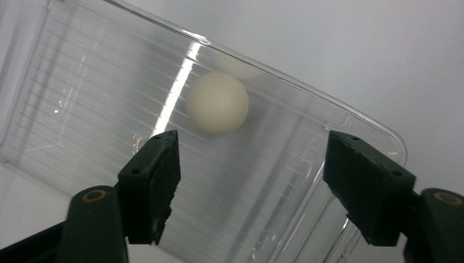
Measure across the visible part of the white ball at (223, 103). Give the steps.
Physical size ≈ 4.3 cm
Edge pixels: (186, 103), (247, 103)
Size in the image = 247 - 186 = 61 px
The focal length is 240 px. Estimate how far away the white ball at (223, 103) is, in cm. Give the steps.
Depth = focal length · physical size / size in the image = 240 · 4.3 / 61 = 16.9 cm
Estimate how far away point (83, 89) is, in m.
0.19
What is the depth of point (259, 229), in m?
0.19
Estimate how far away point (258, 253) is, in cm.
18.8
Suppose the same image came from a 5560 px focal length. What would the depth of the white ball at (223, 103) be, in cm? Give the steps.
Depth = focal length · physical size / size in the image = 5560 · 4.3 / 61 = 391.9 cm
